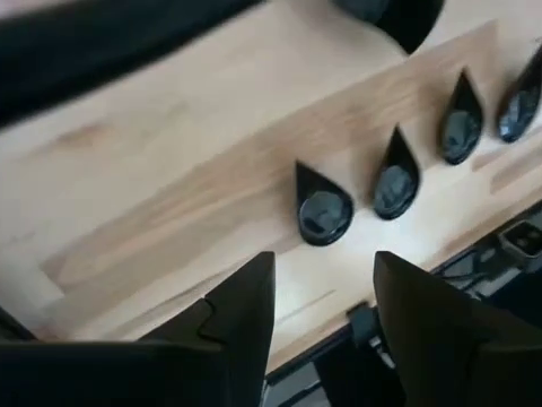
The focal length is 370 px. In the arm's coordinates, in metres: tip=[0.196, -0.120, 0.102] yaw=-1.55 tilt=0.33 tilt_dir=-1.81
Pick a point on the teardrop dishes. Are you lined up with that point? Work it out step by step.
Teardrop dishes: pixel (393, 183)
Where the gripper would land: (236, 143)
Offset right in the image ≈ 0.127 m
Offset up in the image ≈ -0.046 m
Image right, in the arm's axes = (cos(yaw), sin(yaw)) = (cos(-1.55), sin(-1.55)) = (0.021, -1.000)
Image up, in the arm's axes = (-sin(yaw), cos(yaw)) = (1.000, 0.021)
Move = offset right * image right + offset up * image up = 0.127 * (0.021, -1.000) + (-0.046) * (1.000, 0.021) = (-0.043, -0.128) m
New position = tip + move = (0.196, -0.120) + (-0.043, -0.128) = (0.153, -0.248) m
Length of the move = sqrt((-0.043)^2 + (-0.128)^2) = 0.135 m
Lined up (within 0.02 m)? 0.135 >= 0.02, so no
